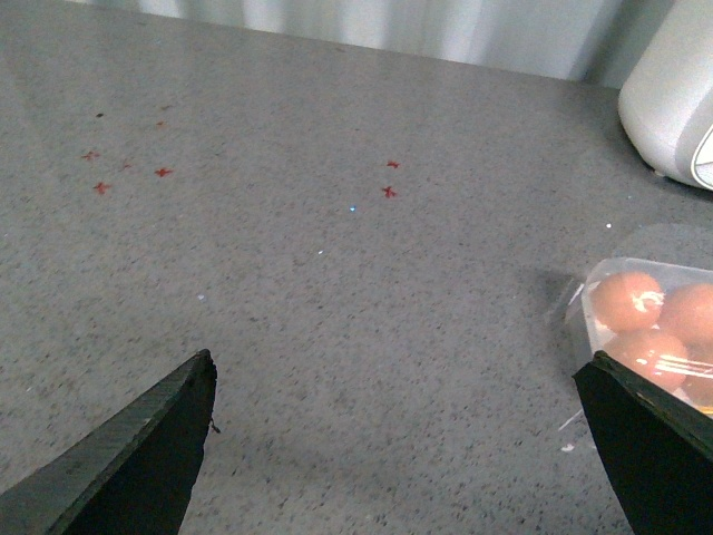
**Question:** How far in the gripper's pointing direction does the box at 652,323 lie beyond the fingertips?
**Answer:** 149 millimetres

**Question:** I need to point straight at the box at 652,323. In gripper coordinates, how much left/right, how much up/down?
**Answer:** 180 millimetres right / 98 millimetres down

